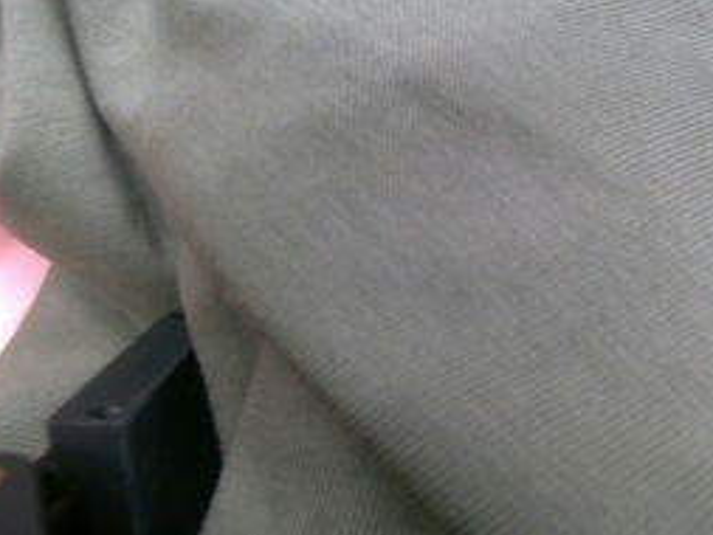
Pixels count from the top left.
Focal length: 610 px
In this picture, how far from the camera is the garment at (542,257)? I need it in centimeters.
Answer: 4.8 cm
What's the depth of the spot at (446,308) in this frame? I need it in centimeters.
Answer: 4.9 cm
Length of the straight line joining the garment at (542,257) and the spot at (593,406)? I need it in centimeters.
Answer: 1.2 cm
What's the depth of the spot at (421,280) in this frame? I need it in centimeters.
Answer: 5.1 cm
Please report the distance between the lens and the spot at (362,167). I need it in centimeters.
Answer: 5.4 cm
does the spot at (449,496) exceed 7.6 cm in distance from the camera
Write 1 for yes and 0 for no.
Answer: 0
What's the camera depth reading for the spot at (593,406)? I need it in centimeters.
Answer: 4.5 cm
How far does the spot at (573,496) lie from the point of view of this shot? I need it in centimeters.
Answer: 4.4 cm
